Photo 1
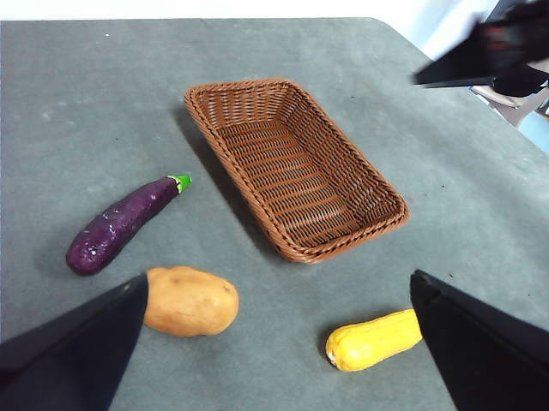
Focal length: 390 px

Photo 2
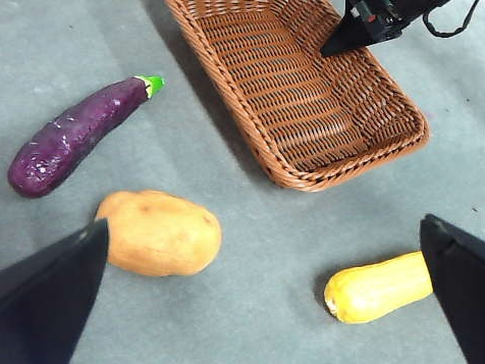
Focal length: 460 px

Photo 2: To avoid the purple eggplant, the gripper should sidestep right.
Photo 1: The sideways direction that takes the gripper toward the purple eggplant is left.
